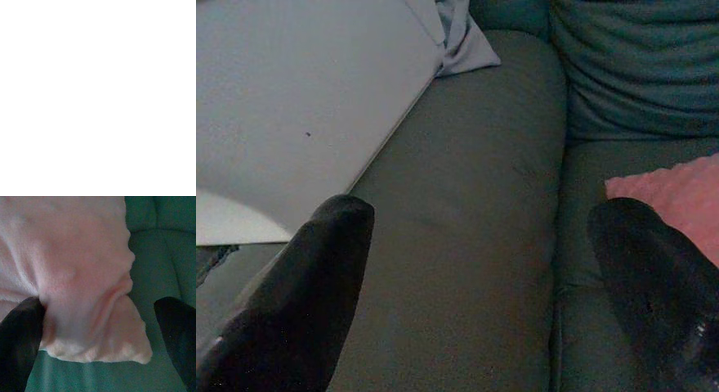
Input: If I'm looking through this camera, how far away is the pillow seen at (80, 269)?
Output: 0.089 m
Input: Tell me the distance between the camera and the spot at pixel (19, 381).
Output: 0.065 m
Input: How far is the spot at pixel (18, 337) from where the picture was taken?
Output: 0.063 m
